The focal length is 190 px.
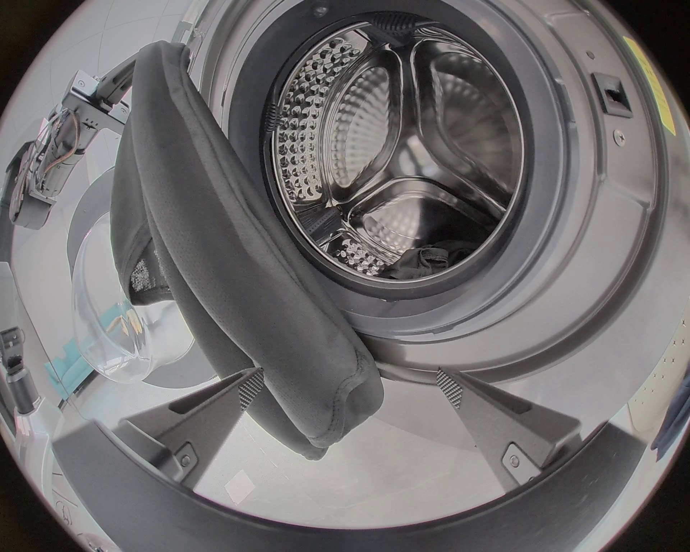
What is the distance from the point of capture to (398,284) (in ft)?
0.76

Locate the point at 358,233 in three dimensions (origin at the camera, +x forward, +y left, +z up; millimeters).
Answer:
(496, -36, 113)

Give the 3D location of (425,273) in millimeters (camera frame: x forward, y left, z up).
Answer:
(240, -108, 3)

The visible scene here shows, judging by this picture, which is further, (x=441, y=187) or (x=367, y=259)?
(x=367, y=259)

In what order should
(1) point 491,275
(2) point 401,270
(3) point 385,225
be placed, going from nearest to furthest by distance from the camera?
(1) point 491,275, (2) point 401,270, (3) point 385,225

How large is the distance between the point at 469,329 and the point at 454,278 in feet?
0.20

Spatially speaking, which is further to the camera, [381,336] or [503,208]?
[503,208]

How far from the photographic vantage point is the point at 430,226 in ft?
1.28

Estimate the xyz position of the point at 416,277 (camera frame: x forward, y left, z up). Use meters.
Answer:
(0.238, -0.093, -0.002)

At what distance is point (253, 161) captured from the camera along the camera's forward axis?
8.41 inches

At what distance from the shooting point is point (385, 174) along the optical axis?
0.36 m

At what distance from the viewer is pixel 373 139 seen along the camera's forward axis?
33.7 centimetres

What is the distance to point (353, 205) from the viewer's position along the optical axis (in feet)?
1.51

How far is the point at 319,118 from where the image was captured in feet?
1.15

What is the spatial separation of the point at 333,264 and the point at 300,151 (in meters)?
0.30

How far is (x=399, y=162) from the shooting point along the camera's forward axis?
1.069 ft

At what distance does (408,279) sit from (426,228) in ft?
0.74

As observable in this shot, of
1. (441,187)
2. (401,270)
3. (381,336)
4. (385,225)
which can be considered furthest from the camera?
(385,225)

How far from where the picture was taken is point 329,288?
0.845 ft

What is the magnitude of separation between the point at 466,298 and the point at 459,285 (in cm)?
5.2

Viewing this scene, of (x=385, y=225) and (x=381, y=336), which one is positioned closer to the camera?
(x=381, y=336)

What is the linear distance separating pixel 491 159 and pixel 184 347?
64.5 centimetres

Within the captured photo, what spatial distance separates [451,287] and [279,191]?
0.897 ft
